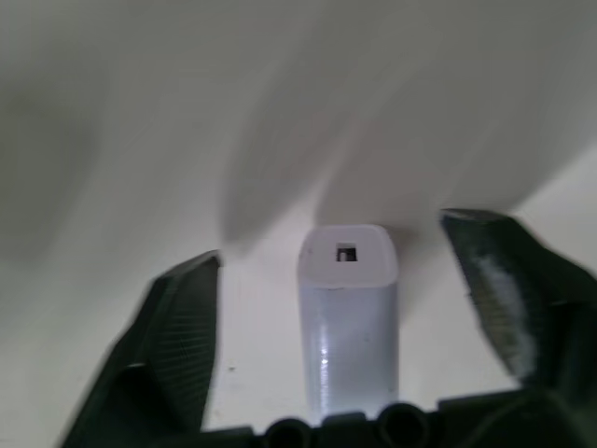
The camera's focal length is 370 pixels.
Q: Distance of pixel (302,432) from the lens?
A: 62 millimetres.
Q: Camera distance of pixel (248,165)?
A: 108 millimetres.
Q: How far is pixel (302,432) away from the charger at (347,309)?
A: 28 millimetres.
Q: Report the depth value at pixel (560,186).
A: 97 millimetres.
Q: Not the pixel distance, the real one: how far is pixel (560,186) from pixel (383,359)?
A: 66 millimetres.
